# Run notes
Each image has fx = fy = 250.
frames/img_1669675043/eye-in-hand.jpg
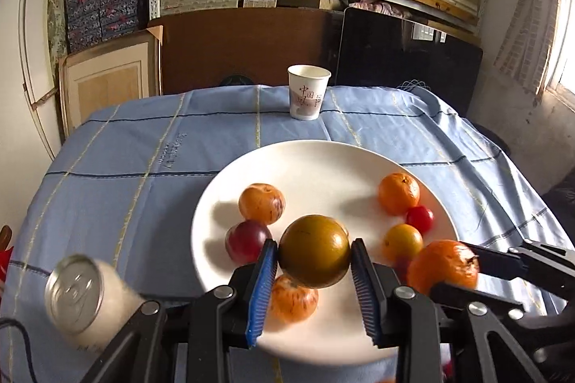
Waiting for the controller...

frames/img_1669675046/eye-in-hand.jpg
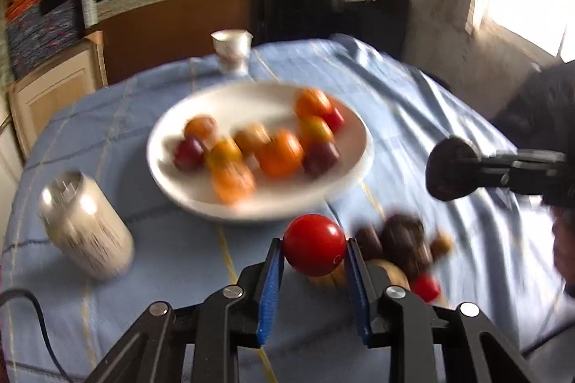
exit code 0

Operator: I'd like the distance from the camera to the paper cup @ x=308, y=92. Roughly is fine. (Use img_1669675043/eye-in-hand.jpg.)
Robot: 0.39 m
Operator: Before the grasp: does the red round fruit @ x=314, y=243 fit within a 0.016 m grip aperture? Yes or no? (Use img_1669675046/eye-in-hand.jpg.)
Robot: no
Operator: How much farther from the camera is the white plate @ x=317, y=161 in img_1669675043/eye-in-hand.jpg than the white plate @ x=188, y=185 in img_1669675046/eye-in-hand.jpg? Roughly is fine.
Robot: 0.08 m
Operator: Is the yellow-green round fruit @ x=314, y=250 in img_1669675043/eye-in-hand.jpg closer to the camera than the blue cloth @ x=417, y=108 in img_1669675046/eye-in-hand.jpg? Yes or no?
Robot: yes
